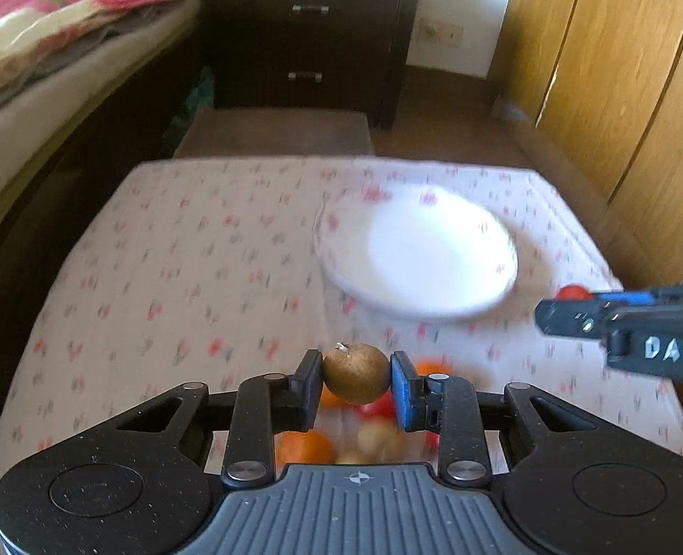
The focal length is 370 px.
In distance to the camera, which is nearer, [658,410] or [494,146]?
[658,410]

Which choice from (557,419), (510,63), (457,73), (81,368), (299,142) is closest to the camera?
(557,419)

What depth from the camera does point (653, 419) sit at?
228mm

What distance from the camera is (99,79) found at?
369 millimetres

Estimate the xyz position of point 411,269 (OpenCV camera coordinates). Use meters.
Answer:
(0.063, -0.007, 0.334)

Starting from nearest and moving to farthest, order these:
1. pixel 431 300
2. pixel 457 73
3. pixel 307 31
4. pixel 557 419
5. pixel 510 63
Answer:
pixel 557 419, pixel 431 300, pixel 307 31, pixel 510 63, pixel 457 73

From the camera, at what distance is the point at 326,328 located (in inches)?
11.38

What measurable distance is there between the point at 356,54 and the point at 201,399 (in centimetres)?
103.0

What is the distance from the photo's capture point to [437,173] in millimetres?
460

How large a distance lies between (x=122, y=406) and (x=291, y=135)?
41.6 centimetres

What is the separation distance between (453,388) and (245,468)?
5.9 centimetres

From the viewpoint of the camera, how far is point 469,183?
454 millimetres

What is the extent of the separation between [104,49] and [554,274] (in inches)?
25.41

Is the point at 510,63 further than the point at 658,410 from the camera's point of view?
Yes

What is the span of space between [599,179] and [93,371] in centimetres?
105.9

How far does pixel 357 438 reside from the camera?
8.97 inches

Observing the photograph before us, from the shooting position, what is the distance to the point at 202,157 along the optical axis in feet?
1.49

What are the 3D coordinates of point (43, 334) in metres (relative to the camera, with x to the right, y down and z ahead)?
(-0.254, 0.048, 0.240)

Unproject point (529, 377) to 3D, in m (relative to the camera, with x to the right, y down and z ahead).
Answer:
(0.151, 0.081, 0.266)

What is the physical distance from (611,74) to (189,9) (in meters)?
1.04

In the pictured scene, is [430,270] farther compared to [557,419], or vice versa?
[430,270]

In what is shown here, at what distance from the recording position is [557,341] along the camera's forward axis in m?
0.29

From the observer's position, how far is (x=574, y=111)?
0.83 m
